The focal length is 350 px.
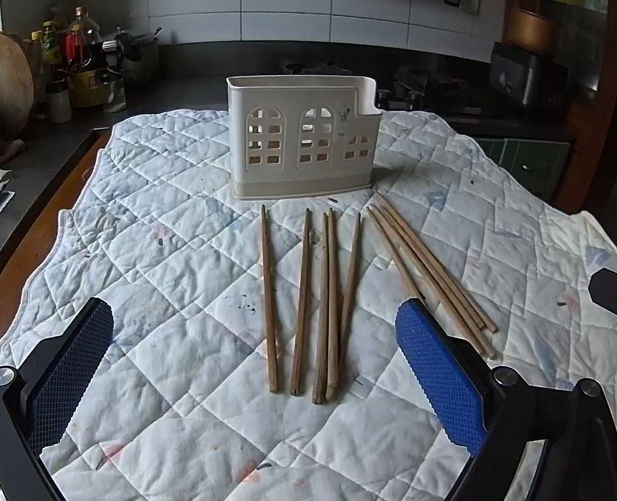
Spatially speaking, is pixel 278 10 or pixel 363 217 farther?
pixel 278 10

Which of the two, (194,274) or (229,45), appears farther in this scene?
(229,45)

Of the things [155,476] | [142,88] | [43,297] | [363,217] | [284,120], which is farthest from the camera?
[142,88]

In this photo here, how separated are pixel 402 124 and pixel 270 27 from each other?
697mm

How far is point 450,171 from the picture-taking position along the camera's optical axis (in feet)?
1.806

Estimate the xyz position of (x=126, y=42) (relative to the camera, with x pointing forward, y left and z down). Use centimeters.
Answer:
(72.1, 47.0, -54.5)

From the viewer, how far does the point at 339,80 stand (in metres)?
0.427

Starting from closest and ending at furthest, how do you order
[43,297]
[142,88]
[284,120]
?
[43,297], [284,120], [142,88]

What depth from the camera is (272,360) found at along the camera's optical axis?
0.255 metres

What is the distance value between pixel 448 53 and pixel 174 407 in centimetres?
154.4

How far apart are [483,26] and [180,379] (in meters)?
1.662

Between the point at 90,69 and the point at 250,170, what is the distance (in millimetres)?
648

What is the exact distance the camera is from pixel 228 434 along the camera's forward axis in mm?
210

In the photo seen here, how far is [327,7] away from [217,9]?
395 mm

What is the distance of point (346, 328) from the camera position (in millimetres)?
289

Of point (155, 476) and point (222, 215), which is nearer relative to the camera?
point (155, 476)

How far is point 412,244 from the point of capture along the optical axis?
38.1cm

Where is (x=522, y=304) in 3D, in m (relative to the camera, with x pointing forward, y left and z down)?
(0.324, -0.230, 0.064)

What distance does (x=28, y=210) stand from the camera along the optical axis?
1.313 ft

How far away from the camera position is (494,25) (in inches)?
46.51

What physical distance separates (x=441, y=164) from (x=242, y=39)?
2.935ft

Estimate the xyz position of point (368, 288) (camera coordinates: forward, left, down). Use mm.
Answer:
(330, -57, 36)

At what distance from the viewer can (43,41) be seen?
2.037ft
